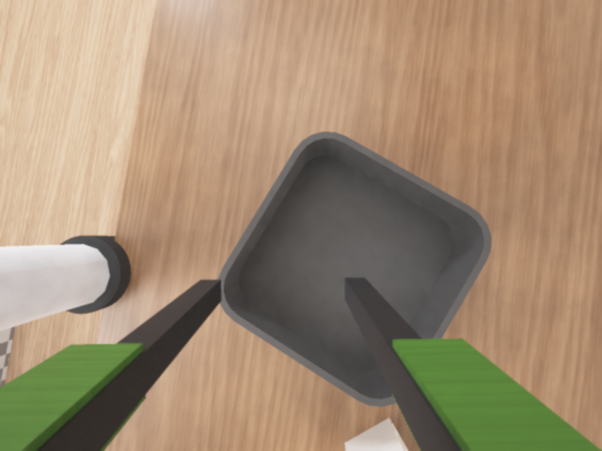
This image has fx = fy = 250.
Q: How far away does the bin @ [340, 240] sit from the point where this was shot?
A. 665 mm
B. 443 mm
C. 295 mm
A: C. 295 mm
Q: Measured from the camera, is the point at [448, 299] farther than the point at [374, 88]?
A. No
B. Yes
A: A. No
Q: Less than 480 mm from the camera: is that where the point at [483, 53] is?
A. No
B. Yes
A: B. Yes
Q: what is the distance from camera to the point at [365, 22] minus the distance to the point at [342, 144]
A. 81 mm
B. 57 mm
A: B. 57 mm
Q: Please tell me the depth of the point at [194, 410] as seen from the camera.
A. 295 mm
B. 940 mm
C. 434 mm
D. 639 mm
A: A. 295 mm
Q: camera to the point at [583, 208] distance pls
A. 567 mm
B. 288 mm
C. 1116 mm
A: B. 288 mm
